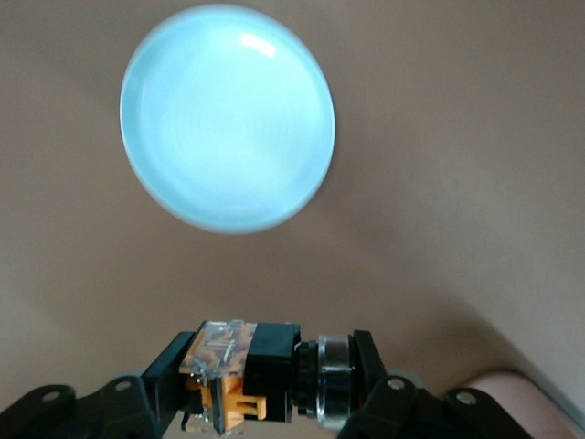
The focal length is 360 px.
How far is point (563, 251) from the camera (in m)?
0.367
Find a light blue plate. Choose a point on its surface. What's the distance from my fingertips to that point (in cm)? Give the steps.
Where the fingertips would meet: at (273, 357), depth ≈ 16.4 cm
Light blue plate: at (228, 118), depth ≈ 31.6 cm
Forward = object depth - fingertip depth = 31.6 - 16.4 = 15.2 cm
Right of the fingertips ≈ -4.9 cm
Down from the fingertips ≈ -15.6 cm
Total distance = √(forward² + right² + down²) = √(15.2² + (-4.9)² + (-15.6)²) = 22.3 cm
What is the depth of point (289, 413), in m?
0.130
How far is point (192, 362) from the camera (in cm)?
13.0
